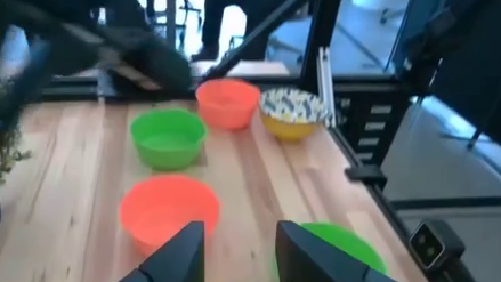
Q1. gap between jaw tips and the red-orange mini bowl located at <169, 200>? Answer in a sentence.
A1. Distance is 15.4 inches.

